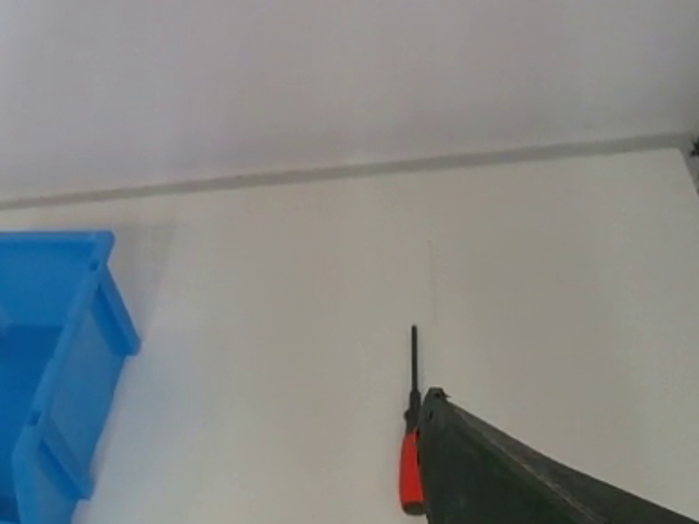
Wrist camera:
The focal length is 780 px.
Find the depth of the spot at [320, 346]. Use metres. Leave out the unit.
0.639
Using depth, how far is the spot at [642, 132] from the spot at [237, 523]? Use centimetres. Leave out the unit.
51.4
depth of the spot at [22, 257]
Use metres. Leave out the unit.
0.606
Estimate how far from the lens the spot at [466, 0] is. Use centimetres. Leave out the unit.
67.7
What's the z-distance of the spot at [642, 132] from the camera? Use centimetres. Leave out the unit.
78.1
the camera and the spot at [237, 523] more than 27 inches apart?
No
